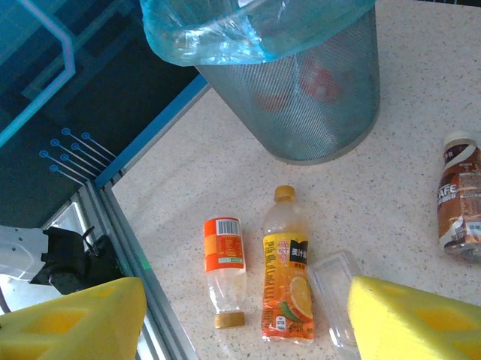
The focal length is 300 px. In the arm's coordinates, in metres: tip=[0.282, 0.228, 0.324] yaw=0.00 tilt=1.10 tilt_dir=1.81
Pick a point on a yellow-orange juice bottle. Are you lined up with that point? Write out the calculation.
Yellow-orange juice bottle: pixel (286, 320)
Where the gripper would land if it went straight down: (364, 352)
Error right in the image ≈ -0.068 m
Error up in the image ≈ 0.030 m
Image right, in the arm's axes = (cos(yaw), sin(yaw)) = (cos(0.00), sin(0.00)) = (1.000, 0.000)
Image up, in the arm's axes = (-sin(yaw), cos(yaw)) = (0.000, 1.000)
Move = error right · image right + error up · image up = -0.068 · (1.000, 0.000) + 0.030 · (0.000, 1.000) = (-0.068, 0.030) m
Goal = tip + move = (0.282, 0.228) + (-0.068, 0.030) = (0.214, 0.258) m
Distance to move = √((-0.068)² + 0.030²) = 0.074 m
Lined up (within 0.02 m)? 0.074 ≥ 0.02, so no
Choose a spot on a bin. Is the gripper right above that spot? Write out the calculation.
Bin: pixel (293, 67)
Where the gripper would land if it went straight down: (364, 352)
Error right in the image ≈ 0.007 m (as if seen from straight overhead; perspective puts the point's pixel left of the landing spot)
Error up in the image ≈ 0.258 m
Image right, in the arm's axes = (cos(yaw), sin(yaw)) = (cos(0.00), sin(0.00)) = (1.000, 0.000)
Image up, in the arm's axes = (-sin(yaw), cos(yaw)) = (0.000, 1.000)
Move = error right · image right + error up · image up = 0.007 · (1.000, 0.000) + 0.258 · (0.000, 1.000) = (0.007, 0.258) m
Goal = tip + move = (0.282, 0.228) + (0.007, 0.258) = (0.289, 0.486) m
Distance to move = √(0.007² + 0.258²) = 0.258 m
Lined up (within 0.02 m)? 0.258 ≥ 0.02, so no
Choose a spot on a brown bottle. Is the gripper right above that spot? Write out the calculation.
Brown bottle: pixel (460, 185)
Where the gripper would land if it went straight down: (364, 352)
Error right in the image ≈ 0.139 m
Error up in the image ≈ 0.150 m
Image right, in the arm's axes = (cos(yaw), sin(yaw)) = (cos(0.00), sin(0.00)) = (1.000, 0.000)
Image up, in the arm's axes = (-sin(yaw), cos(yaw)) = (0.000, 1.000)
Move = error right · image right + error up · image up = 0.139 · (1.000, 0.000) + 0.150 · (0.000, 1.000) = (0.139, 0.150) m
Goal = tip + move = (0.282, 0.228) + (0.139, 0.150) = (0.421, 0.378) m
Distance to move = √(0.139² + 0.150²) = 0.205 m
Lined up (within 0.02 m)? 0.205 ≥ 0.02, so no
